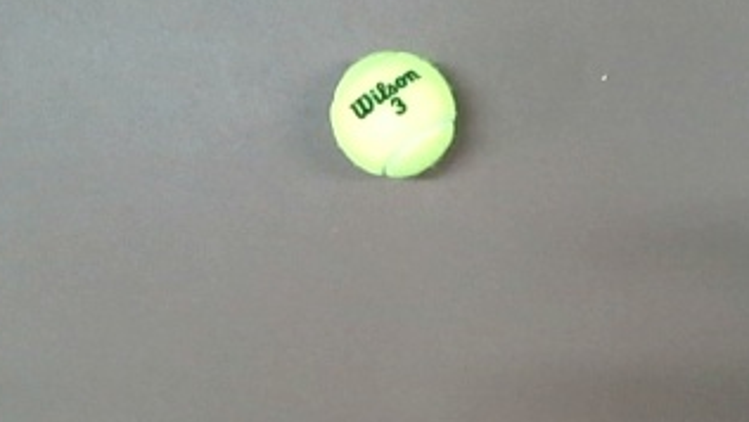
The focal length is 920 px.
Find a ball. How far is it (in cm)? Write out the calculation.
Location: (392, 103)
Edge pixels: (330, 114), (453, 114)
Apparent size = 453 − 330 = 123 px
Actual size ≈ 6.7 cm
Distance = focal length × actual size ÷ apparent size = 920 × 6.7 ÷ 123 = 50.1 cm
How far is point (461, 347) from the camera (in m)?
0.574
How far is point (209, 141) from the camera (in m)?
0.552
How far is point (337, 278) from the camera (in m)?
0.567
